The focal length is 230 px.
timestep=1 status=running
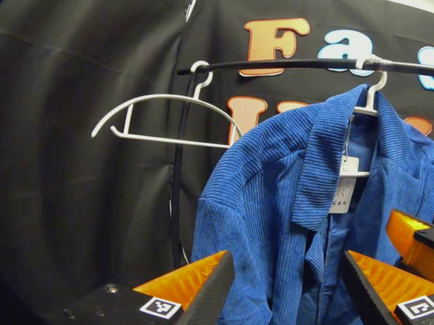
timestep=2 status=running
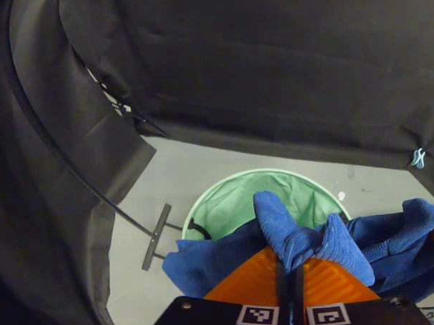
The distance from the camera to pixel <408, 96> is 22 inches.
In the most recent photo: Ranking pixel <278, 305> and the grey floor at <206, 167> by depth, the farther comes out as the grey floor at <206, 167>.
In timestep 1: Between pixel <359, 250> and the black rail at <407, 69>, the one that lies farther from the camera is pixel <359, 250>.
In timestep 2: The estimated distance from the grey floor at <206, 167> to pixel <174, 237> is 15 inches.
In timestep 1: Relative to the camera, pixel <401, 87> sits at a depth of 23 inches.
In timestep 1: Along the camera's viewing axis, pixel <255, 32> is 32 inches out.
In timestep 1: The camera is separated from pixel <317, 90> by 28 inches.
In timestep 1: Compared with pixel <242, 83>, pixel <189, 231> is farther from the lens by 8 inches.
